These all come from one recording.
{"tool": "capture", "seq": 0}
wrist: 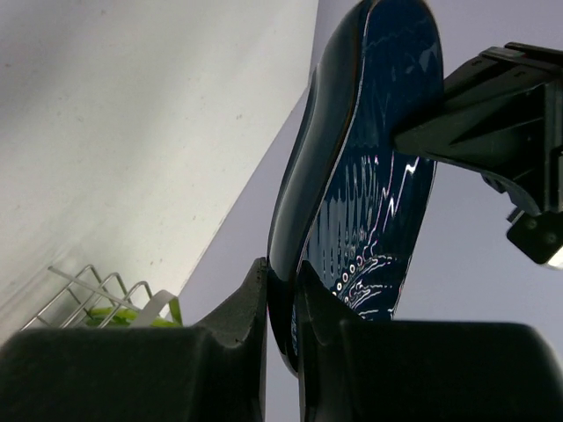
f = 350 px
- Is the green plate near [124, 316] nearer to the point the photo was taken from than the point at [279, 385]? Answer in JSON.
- {"result": true}
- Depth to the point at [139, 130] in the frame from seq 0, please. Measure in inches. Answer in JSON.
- {"result_in": 13.2}
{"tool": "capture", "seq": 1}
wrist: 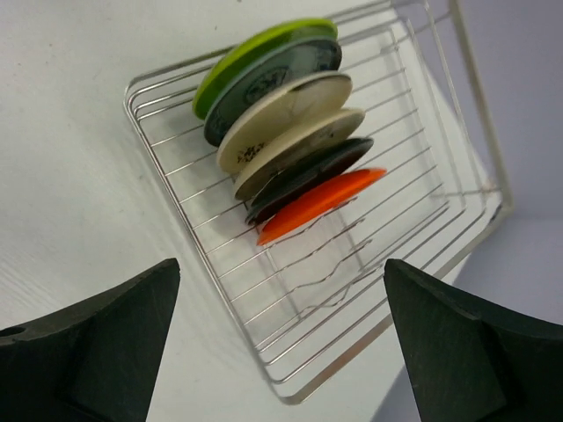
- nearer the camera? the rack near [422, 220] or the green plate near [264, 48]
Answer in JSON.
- {"result": "green plate"}
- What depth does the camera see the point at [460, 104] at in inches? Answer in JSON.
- {"result_in": 21.6}
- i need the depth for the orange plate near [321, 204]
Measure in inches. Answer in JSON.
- {"result_in": 11.3}
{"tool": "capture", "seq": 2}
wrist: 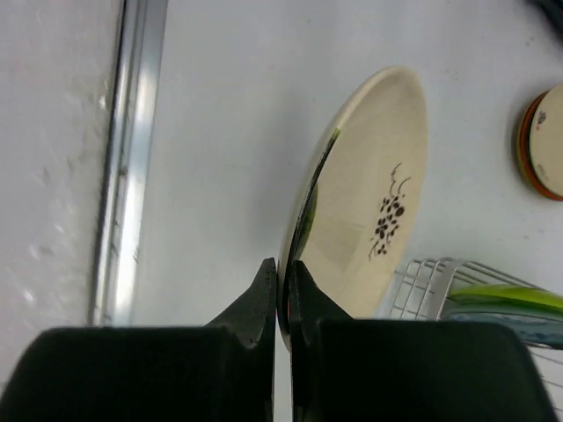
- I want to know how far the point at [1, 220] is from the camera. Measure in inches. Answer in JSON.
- {"result_in": 11.6}
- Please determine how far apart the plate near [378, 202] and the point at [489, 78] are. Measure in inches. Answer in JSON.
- {"result_in": 13.8}
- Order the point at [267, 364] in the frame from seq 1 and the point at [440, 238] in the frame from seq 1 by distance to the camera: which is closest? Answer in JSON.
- {"result": "point at [267, 364] in the frame from seq 1"}
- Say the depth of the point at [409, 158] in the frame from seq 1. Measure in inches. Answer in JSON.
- {"result_in": 21.0}
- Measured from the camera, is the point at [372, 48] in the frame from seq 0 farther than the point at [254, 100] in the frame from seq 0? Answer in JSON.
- {"result": false}
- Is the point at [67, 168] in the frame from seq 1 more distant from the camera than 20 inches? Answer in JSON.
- {"result": false}
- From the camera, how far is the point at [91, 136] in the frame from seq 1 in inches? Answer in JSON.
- {"result_in": 12.8}
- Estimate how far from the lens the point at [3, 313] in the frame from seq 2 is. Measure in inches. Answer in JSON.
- {"result_in": 11.8}
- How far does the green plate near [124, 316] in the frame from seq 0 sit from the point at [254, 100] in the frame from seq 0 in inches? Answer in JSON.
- {"result_in": 15.6}
